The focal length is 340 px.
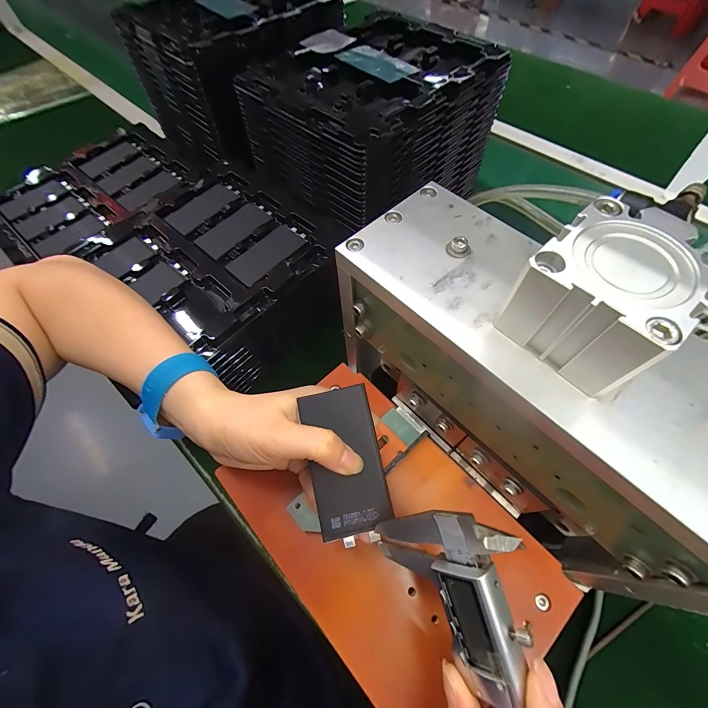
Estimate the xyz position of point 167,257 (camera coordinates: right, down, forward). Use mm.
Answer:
(-209, -108, 381)

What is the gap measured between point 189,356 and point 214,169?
31.2 centimetres

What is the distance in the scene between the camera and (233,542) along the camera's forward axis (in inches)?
17.82

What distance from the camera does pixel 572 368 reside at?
13.7cm

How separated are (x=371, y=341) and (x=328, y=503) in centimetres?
10.8

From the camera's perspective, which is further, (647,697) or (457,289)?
(647,697)

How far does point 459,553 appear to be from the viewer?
0.157 metres

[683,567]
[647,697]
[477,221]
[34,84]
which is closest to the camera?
[683,567]

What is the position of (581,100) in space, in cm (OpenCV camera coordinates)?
(47.5, -53.0, 70.7)

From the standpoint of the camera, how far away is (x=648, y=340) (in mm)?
105

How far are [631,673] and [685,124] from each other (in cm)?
87.9

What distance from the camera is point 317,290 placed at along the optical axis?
362mm

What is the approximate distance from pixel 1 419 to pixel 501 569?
1.154ft

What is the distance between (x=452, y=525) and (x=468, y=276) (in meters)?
0.119

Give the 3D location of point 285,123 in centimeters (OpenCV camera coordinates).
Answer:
(-7.9, -26.4, 38.8)

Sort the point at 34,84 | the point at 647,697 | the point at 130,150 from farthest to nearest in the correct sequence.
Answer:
the point at 34,84 → the point at 130,150 → the point at 647,697

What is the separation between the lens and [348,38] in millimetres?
424

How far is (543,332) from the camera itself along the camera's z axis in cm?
14.0

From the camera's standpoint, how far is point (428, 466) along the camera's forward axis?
0.257 meters

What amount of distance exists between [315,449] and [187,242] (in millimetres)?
322

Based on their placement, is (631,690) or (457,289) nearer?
(457,289)

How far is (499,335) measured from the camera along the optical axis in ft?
0.506

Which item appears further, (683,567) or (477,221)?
(477,221)
